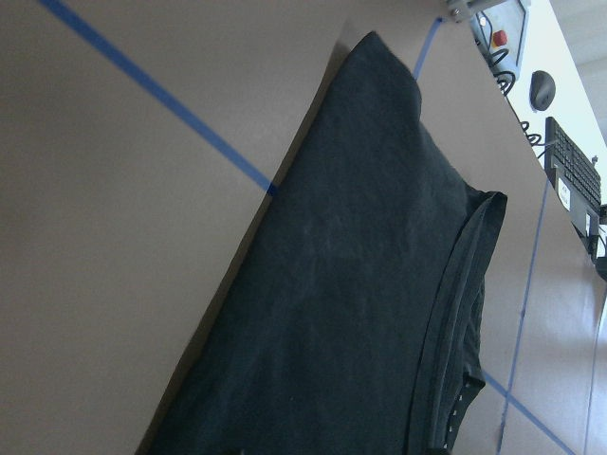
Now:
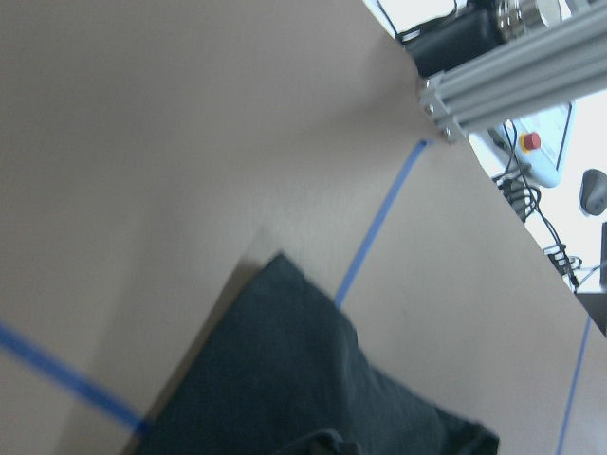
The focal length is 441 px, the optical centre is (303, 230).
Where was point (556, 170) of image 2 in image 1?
[516, 66]
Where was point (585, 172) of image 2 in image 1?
[534, 73]
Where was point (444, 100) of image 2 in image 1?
out of view
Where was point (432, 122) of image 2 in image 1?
[445, 2]
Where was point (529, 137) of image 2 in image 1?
[498, 34]
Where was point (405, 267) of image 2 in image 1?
[433, 121]
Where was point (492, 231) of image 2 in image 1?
[486, 102]
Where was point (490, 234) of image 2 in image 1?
[485, 104]
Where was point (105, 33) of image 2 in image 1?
out of view
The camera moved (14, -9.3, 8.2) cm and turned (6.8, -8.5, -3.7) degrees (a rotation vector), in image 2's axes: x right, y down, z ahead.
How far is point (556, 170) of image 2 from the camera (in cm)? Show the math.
In image 1: (516, 66)
Lens distortion: small
Corrected for the turn = (516, 66) rotated by (-6.8, 8.5, 3.7) degrees = (603, 128)
Disparity in x = 603 − 556 = 47 px
Pixels from centre = 603 − 303 = 300 px
Depth = (focal length × move right − pixels from centre × move ahead) ÷ disparity = (441 × 14 − 300 × 8.2) ÷ 47 = (6174 − 2460) ÷ 47 = 3714 ÷ 47 = 79.0 cm
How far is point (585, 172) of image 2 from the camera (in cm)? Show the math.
In image 1: (534, 73)
Lens distortion: small
Corrected for the turn = (534, 73) rotated by (-6.8, 8.5, 3.7) degrees = (624, 136)
Disparity in x = 624 − 585 = 39 px
Pixels from centre = 624 − 303 = 321 px
Depth = (focal length × move right − pixels from centre × move ahead) ÷ disparity = (441 × 14 − 321 × 8.2) ÷ 39 = (6174 − 2632.2) ÷ 39 = 3541.8 ÷ 39 = 90.8 cm
